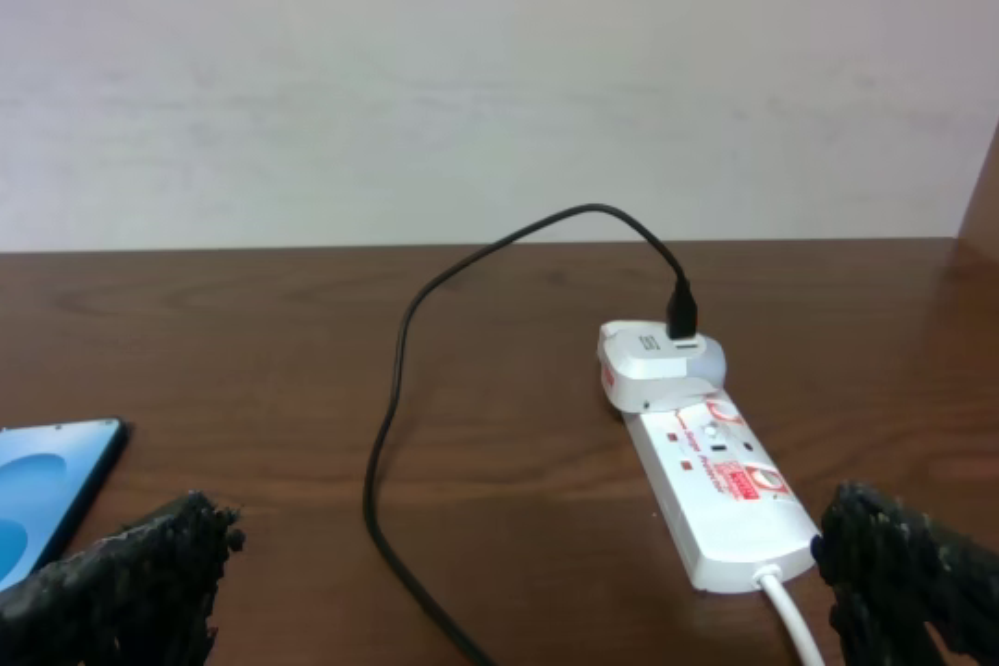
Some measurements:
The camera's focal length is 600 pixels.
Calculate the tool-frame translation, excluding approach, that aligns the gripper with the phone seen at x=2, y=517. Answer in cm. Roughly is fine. left by 25; down by 13
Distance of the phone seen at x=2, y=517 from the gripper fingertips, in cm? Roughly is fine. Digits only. 32
